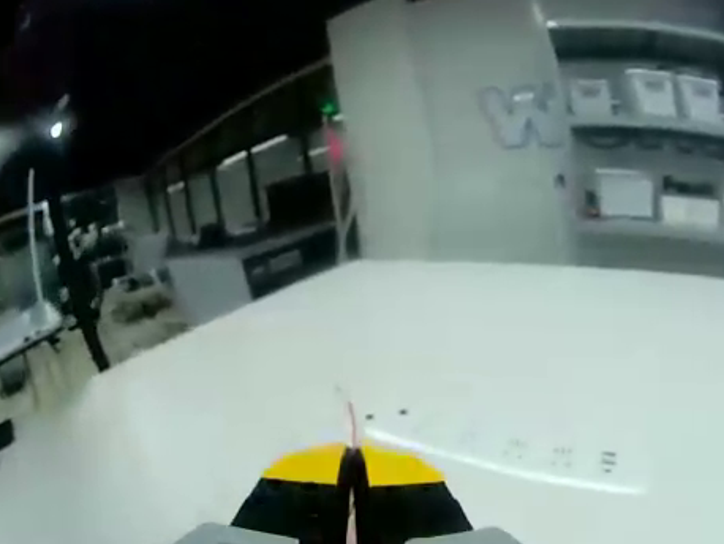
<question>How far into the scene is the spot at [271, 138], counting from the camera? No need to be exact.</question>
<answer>About 3.6 meters.</answer>
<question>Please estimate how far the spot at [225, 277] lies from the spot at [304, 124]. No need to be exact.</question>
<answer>About 2.0 meters.</answer>
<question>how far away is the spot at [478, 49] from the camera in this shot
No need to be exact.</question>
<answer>About 2.0 meters.</answer>
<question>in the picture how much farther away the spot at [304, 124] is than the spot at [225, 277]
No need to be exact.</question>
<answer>About 1.2 meters.</answer>
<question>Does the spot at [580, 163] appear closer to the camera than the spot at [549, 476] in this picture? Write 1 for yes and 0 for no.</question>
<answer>0</answer>
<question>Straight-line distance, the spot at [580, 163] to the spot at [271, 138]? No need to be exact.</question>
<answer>About 3.1 meters.</answer>
